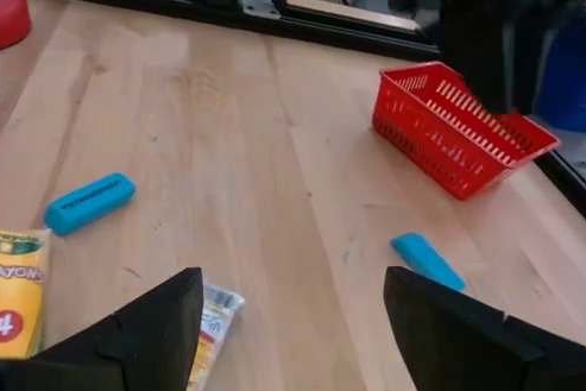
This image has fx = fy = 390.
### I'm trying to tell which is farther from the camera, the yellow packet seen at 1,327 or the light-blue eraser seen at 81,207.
The light-blue eraser.

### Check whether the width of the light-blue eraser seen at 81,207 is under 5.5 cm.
Yes.

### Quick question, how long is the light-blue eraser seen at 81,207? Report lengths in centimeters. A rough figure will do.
About 6 cm.

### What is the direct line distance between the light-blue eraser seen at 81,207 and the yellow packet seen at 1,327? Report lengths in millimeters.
About 88 mm.

